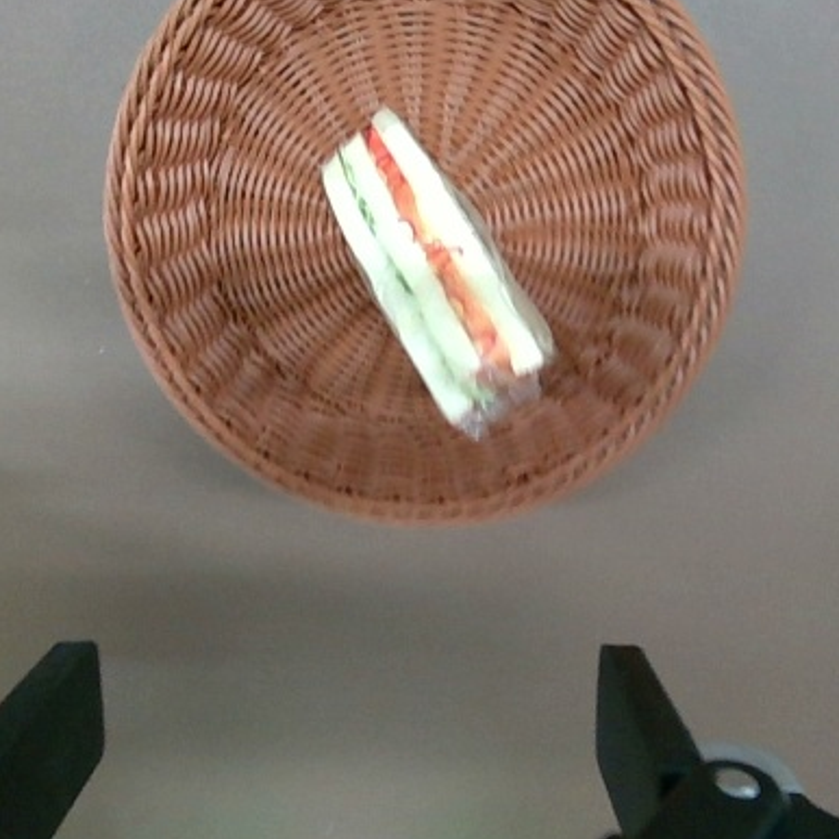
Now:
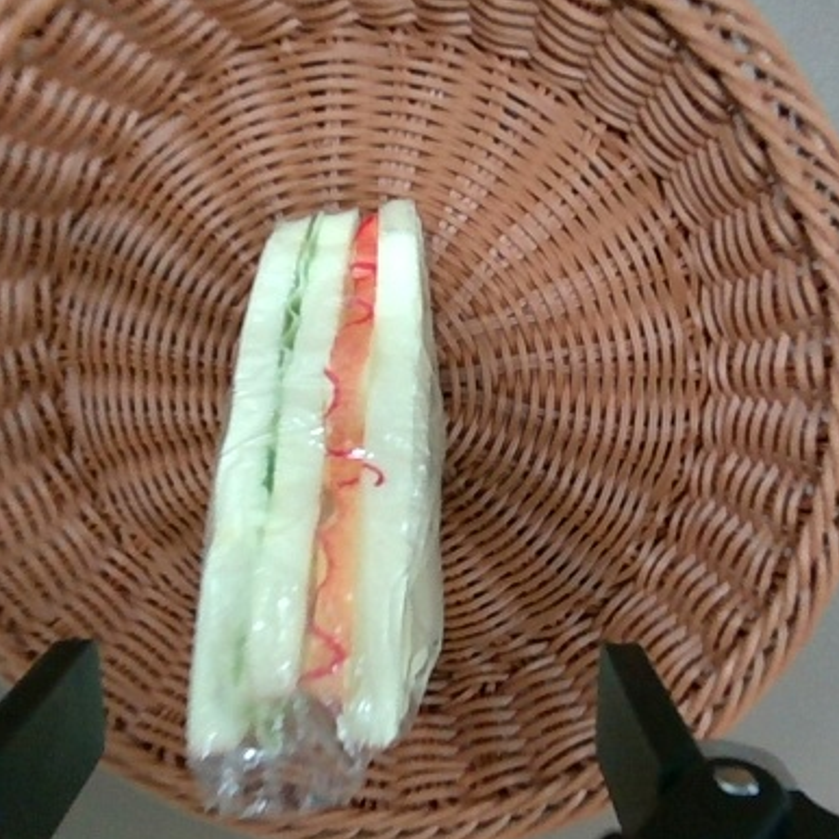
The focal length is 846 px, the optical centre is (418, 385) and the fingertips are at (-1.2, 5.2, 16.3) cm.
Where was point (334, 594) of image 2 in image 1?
[472, 312]
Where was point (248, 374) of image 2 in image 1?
[361, 248]
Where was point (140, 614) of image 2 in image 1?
[380, 443]
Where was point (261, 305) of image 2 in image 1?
[342, 210]
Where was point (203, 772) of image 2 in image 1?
[464, 427]
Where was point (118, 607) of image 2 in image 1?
[366, 445]
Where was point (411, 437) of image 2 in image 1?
[463, 223]
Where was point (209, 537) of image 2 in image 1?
[396, 332]
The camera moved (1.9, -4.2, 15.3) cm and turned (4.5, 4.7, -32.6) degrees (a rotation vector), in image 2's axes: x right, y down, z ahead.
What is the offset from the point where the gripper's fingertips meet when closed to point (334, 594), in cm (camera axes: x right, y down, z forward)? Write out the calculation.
Same point in image 1: (472, 312)
Lens distortion: small
Corrected for the turn = (472, 312) rotated by (-4.5, -4.7, 32.6) degrees = (418, 396)
Shift in y = 396 - 594 = -198 px
Pixels from centre = 396 - 385 = 11 px
Depth = (focal length * move down - pixels from centre * move ahead) / shift = (846 * (-4.2) - 11 * 15.3) / (-198) = (-3553.2 - 168.3) / (-198) = -3721.5 / (-198) = 18.8 cm
Right of the camera = (x - centre x) * depth / focal length = (334 - 418) * 18.8 / 846 = -1.9 cm
Down from the camera = (y - centre y) * depth / focal length = (594 - 385) * 18.8 / 846 = 4.6 cm
From the fingertips = (right, down, depth) - fingertips = (-1.9, 4.6, 18.8) - (-1.2, 5.2, 16.3) = (-0.7, -0.6, 2.5) cm
Would the fingertips close on that exact spot? no
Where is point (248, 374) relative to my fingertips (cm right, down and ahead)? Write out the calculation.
Same point in image 1: (361, 248)
Lens distortion: small
Corrected for the turn = (361, 248) rotated by (-4.5, -4.7, 32.6) degrees = (360, 283)
Shift in x = 360 - 248 = 112 px
Pixels from centre = 360 - 418 = -58 px
Depth = (focal length * move right - pixels from centre * move ahead) / shift = (846 * 1.9 - (-58) * 15.3) / 112 = (1607.4 - (-887.4)) / 112 = 2494.8 / 112 = 22.3 cm
Right of the camera = (x - centre x) * depth / focal length = (248 - 418) * 22.3 / 846 = -4.5 cm
Down from the camera = (y - centre y) * depth / focal length = (374 - 385) * 22.3 / 846 = -0.3 cm
From the fingertips = (right, down, depth) - fingertips = (-4.5, -0.3, 22.3) - (-1.2, 5.2, 16.3) = (-3.3, -5.5, 6.0) cm
Would the fingertips close on that exact spot? no
